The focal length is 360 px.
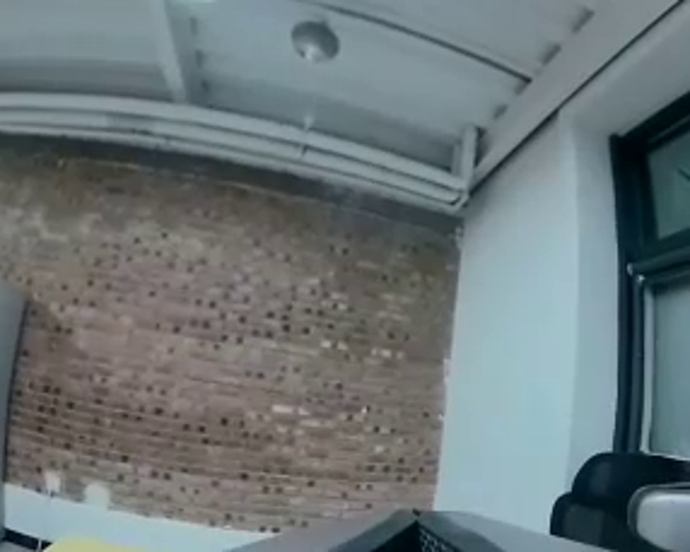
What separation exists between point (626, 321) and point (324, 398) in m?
1.627

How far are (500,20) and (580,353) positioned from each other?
5.002ft

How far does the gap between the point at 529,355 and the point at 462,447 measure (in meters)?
0.745

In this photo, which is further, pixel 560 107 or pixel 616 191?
pixel 560 107

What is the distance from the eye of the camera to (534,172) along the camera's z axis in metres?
1.746

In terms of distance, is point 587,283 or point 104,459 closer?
point 587,283

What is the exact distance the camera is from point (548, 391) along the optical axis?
1.247 m

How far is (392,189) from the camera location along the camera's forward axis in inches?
93.68

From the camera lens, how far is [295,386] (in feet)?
6.738

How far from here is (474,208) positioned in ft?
7.945

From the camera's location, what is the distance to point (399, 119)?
2266 millimetres

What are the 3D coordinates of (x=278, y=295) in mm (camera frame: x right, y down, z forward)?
(-395, 110, 2187)

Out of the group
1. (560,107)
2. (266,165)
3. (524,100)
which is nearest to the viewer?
(560,107)

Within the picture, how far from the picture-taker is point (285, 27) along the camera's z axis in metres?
1.747

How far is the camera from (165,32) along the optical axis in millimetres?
1598

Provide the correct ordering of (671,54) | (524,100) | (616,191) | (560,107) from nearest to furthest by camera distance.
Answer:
(671,54), (616,191), (560,107), (524,100)

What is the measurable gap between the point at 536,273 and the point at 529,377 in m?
0.487

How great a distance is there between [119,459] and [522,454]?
2115mm

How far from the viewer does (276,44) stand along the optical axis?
1860 millimetres

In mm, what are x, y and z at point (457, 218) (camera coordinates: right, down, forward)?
(796, -434, 2557)

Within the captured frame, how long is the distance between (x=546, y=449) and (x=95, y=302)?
2.452 metres

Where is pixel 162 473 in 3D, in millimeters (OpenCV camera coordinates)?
(-1061, 1061, 1800)

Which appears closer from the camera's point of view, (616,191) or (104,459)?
(616,191)
